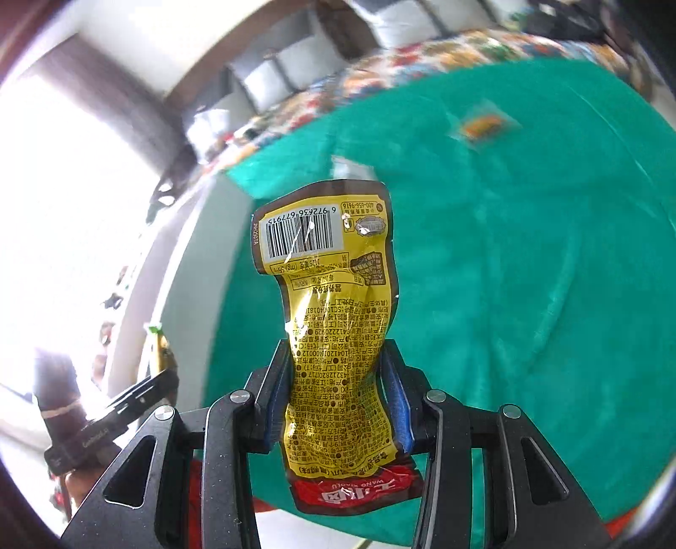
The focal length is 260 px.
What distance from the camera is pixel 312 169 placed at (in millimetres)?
431

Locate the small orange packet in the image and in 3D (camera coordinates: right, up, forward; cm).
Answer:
(481, 124), at (18.9, 19.9, 25.1)

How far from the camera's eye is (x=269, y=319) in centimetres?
31.8

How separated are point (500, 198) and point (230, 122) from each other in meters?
1.475

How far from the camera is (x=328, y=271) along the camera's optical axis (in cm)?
10.6

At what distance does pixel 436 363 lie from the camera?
0.191 metres

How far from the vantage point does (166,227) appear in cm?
56.5

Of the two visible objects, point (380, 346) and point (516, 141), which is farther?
point (516, 141)

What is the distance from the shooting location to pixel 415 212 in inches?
10.63

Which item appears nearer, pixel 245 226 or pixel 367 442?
pixel 367 442

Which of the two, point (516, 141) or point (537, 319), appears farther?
point (516, 141)

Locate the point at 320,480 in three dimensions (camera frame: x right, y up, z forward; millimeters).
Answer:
(-5, -75, 77)

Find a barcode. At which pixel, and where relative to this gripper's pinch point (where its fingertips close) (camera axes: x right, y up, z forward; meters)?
[300,234], offset (-0.015, 0.055, -0.024)

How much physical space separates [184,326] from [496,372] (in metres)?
0.377

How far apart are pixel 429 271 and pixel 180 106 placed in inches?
78.68

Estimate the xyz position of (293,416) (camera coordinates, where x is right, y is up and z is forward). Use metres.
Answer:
(-0.017, -0.055, 0.094)

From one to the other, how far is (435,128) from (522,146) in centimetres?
13.6

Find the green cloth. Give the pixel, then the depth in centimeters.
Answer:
(528, 274), 17.5 centimeters

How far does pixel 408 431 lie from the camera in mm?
67

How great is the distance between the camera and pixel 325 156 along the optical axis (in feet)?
1.404
